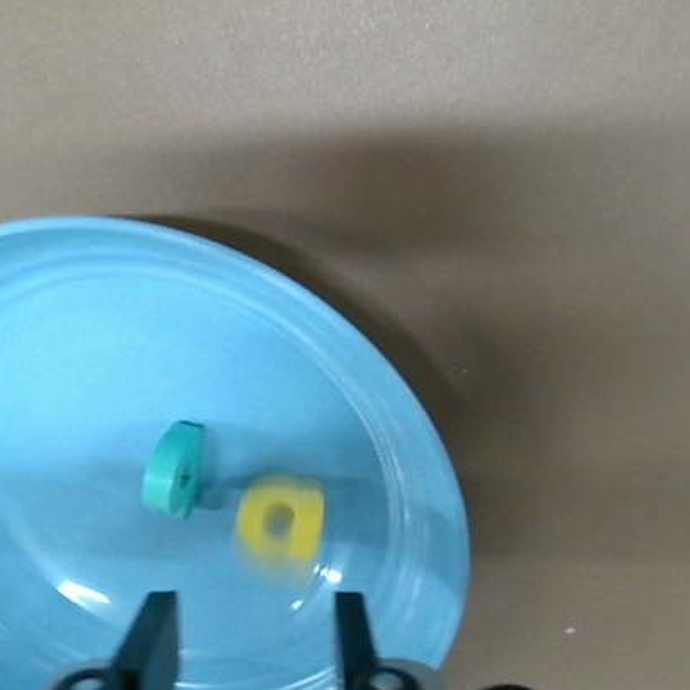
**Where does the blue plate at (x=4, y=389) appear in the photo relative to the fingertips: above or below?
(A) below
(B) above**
(B)

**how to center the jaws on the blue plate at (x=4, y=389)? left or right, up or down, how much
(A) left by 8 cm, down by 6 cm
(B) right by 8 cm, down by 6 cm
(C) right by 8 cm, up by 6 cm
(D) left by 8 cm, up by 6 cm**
(D)

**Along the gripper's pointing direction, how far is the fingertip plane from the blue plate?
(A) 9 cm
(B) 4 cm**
(B)

